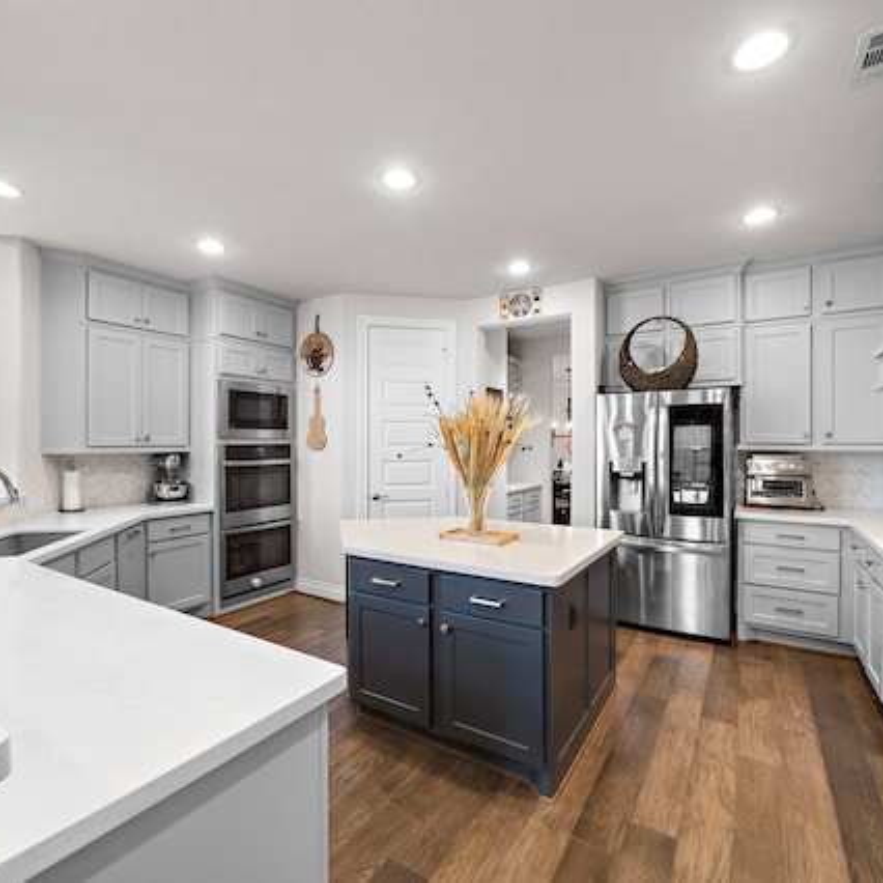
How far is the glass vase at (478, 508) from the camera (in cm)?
252.7
